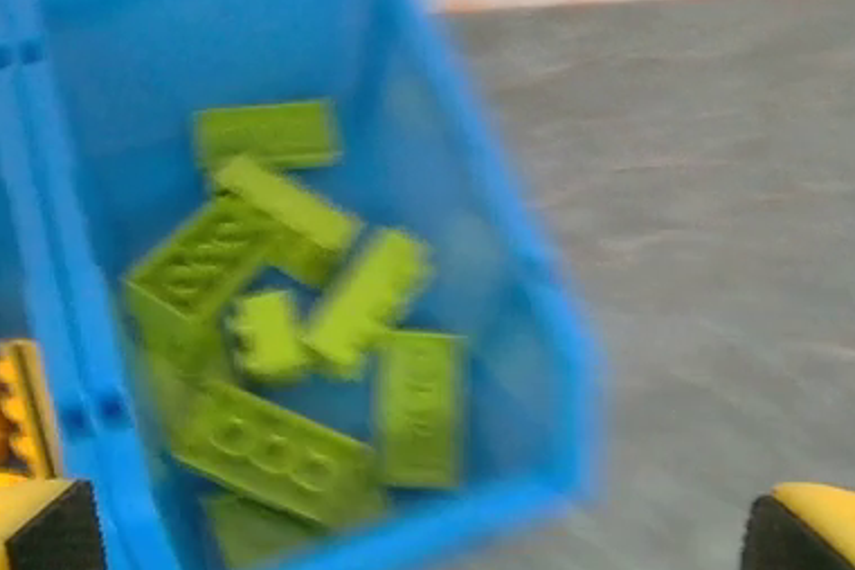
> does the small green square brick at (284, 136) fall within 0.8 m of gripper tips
Yes
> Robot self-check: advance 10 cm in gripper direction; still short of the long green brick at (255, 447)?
Yes
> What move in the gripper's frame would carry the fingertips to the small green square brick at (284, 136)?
0.066 m to the left, then 0.085 m down, then 0.320 m forward
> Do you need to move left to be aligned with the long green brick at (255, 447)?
Yes
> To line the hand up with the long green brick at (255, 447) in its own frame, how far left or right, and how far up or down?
0.062 m to the left, then 0.154 m down
